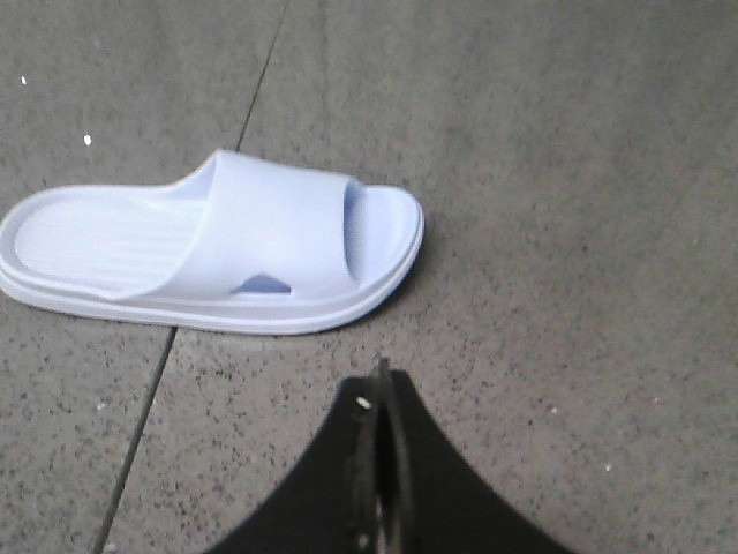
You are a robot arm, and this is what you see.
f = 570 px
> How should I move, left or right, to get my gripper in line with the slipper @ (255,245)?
left
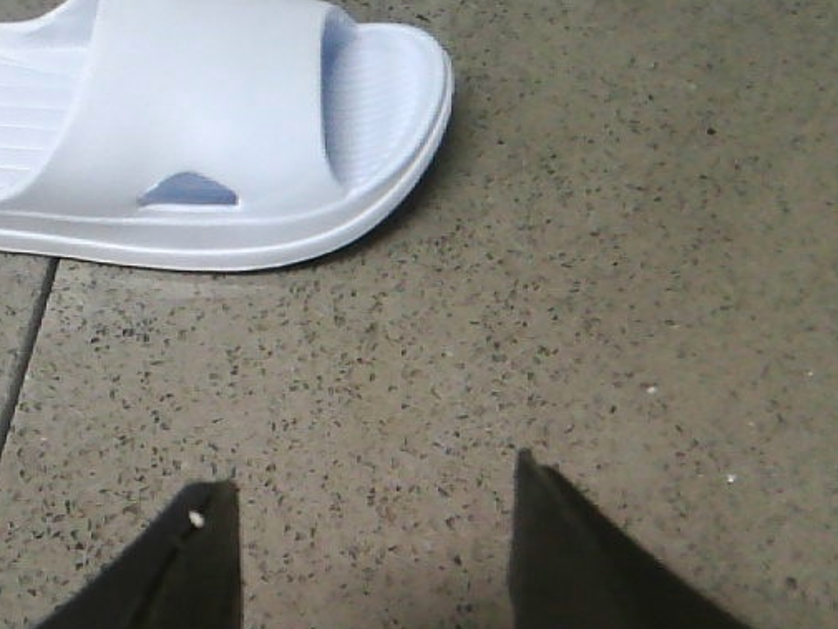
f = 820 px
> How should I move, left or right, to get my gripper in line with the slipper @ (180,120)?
left
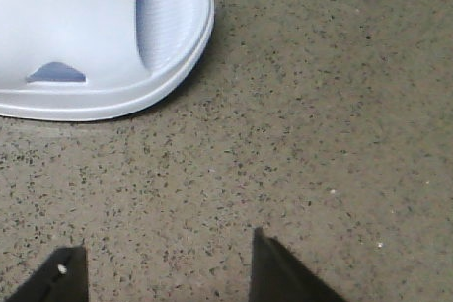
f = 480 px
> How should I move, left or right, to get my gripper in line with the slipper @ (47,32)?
left
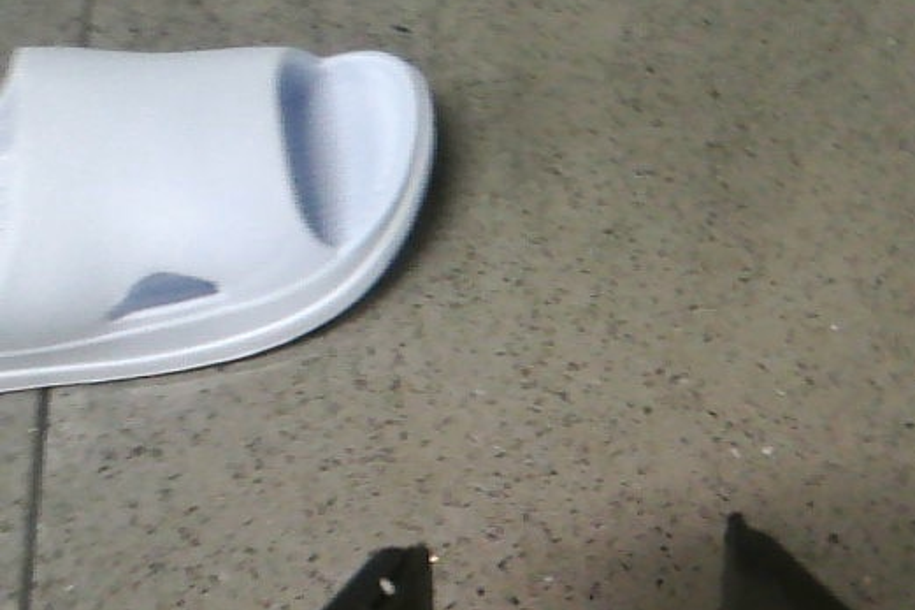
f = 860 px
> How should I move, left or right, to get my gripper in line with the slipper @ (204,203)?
left
